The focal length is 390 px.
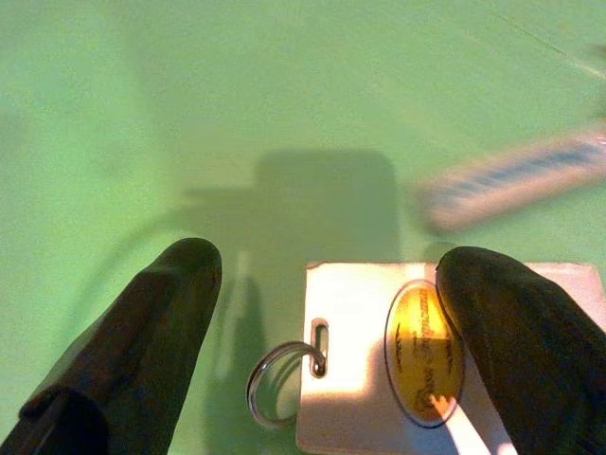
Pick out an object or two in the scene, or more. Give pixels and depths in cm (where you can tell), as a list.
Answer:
- split ring (279,380)
- white tag (398,352): 9.8 cm

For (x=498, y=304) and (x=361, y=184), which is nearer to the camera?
(x=498, y=304)

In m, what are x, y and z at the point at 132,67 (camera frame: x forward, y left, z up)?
(0.162, 0.075, 0.069)

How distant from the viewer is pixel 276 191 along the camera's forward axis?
13.2cm

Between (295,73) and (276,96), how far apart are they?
1.2 centimetres

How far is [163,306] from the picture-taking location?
69 millimetres

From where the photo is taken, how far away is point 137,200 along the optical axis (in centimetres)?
14.0

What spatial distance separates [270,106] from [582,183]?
105 millimetres

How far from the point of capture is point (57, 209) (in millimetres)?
146

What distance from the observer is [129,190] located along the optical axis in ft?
0.467

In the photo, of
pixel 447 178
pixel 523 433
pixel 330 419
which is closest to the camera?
pixel 523 433

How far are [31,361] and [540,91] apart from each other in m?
0.190

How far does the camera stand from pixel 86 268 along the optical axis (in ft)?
0.443

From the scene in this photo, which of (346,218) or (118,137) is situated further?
(118,137)

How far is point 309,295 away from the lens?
10.8 centimetres

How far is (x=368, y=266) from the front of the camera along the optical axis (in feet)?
0.358

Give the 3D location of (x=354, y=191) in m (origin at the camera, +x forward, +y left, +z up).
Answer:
(0.127, -0.015, 0.013)
